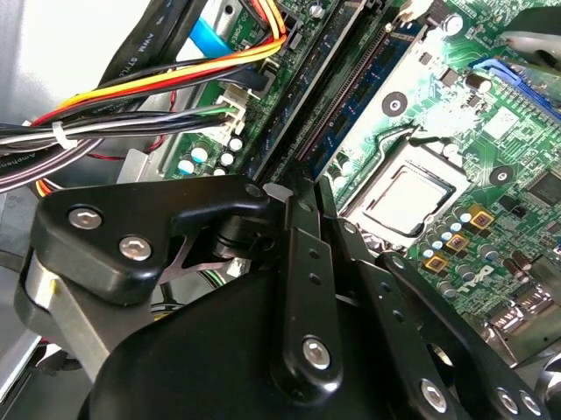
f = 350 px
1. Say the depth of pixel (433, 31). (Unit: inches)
5.7 in, roughly.
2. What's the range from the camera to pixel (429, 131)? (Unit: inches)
Approximately 6.7 in.
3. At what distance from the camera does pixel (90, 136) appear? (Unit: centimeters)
Close to 11.2 cm.
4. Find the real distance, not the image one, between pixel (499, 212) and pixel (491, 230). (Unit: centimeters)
Just about 1.3 cm.
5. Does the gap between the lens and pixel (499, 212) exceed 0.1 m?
Yep
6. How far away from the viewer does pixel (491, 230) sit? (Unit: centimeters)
I'd say 20.3 cm.
